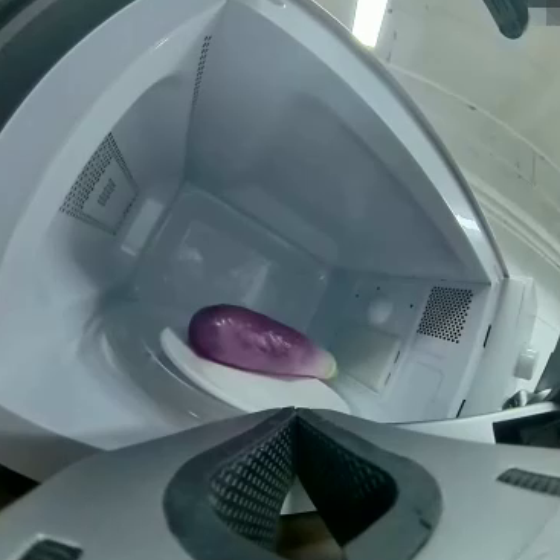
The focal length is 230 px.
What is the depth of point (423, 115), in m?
0.10
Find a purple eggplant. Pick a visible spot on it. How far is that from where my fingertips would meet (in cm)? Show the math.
Where the fingertips would meet: pixel (315, 397), depth ≈ 11.0 cm
Purple eggplant: pixel (228, 334), depth ≈ 15.2 cm
Ahead = object depth - fingertip depth = 15.2 - 11.0 = 4.2 cm
Right of the fingertips ≈ -5.7 cm
Down from the fingertips ≈ -2.4 cm
Distance = √(ahead² + right² + down²) = √(4.2² + (-5.7)² + (-2.4)²) = 7.5 cm
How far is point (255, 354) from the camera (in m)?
0.16
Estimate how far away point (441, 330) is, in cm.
20.5
